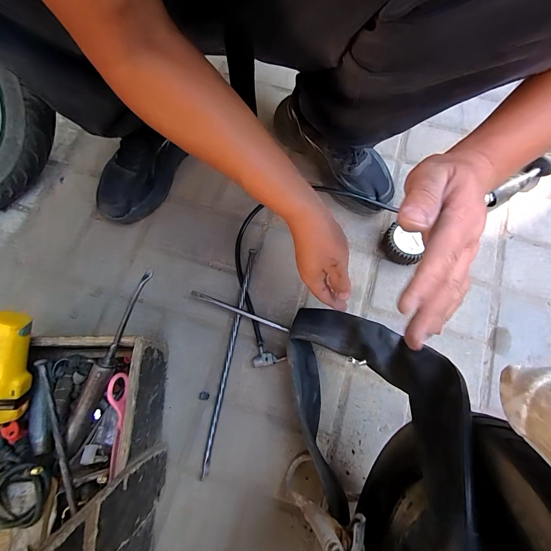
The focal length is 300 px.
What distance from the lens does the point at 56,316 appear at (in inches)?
18.46

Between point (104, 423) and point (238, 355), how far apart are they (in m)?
0.197

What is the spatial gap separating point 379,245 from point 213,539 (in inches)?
19.55

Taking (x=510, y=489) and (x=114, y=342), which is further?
(x=114, y=342)

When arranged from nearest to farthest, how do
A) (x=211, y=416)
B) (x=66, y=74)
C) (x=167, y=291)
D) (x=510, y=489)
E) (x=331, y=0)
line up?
1. (x=510, y=489)
2. (x=331, y=0)
3. (x=66, y=74)
4. (x=211, y=416)
5. (x=167, y=291)

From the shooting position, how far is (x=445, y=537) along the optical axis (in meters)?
0.177

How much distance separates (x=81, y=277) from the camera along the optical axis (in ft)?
1.632

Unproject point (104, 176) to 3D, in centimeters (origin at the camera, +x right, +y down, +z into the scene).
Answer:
(-28.9, -16.6, 49.6)

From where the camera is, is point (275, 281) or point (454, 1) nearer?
point (454, 1)

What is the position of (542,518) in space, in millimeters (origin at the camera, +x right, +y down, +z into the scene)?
(135, 124, 150)

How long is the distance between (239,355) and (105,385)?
0.592ft

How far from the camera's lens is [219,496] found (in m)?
0.407

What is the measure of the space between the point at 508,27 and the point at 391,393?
0.423 metres

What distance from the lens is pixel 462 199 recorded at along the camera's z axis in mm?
197

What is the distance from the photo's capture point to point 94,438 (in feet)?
1.279

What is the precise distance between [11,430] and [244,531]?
0.324 meters

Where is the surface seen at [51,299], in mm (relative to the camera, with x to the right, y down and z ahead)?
(-362, 38, 478)

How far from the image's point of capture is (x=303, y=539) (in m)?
0.394

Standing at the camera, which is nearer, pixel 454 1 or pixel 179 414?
pixel 454 1

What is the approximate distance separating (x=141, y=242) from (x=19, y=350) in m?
0.236

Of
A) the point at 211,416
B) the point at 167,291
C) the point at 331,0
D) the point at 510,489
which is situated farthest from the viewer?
the point at 167,291

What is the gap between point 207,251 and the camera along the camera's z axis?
1.671ft

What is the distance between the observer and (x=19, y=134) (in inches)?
17.58
